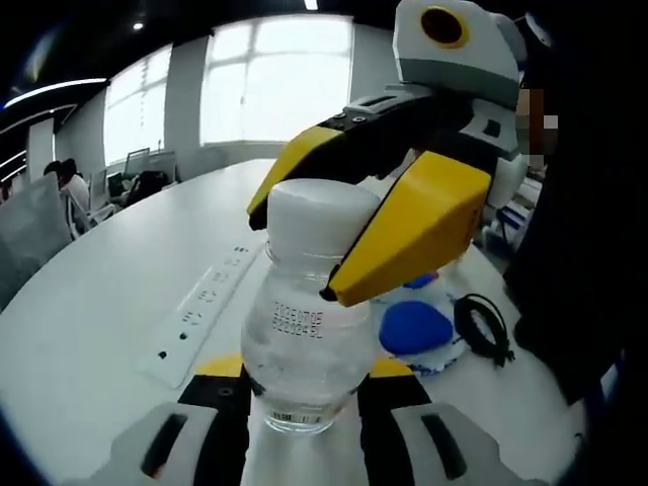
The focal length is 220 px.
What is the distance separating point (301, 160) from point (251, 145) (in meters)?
2.652

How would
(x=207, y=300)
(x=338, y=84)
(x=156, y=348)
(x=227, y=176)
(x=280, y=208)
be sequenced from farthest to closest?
(x=338, y=84) > (x=227, y=176) > (x=207, y=300) > (x=156, y=348) > (x=280, y=208)

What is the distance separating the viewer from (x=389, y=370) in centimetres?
8.6

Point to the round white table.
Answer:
(111, 304)

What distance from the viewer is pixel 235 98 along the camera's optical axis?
6.459 feet

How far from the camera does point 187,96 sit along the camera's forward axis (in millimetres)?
1891

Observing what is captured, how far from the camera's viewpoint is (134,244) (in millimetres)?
363

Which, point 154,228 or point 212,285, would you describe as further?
point 154,228

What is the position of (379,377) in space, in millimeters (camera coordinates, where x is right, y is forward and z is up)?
(29, 82, -53)

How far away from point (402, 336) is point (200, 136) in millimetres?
3091

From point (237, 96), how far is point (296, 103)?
773 millimetres

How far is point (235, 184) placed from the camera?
819 mm

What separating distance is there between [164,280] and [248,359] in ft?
0.949

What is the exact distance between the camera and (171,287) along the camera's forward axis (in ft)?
0.883

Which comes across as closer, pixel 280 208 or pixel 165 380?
pixel 280 208

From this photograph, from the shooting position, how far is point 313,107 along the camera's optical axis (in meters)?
1.956

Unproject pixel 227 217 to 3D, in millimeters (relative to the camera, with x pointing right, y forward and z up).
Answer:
(-218, 505, 102)

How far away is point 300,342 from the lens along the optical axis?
6.6cm

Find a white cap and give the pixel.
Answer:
(320, 215)
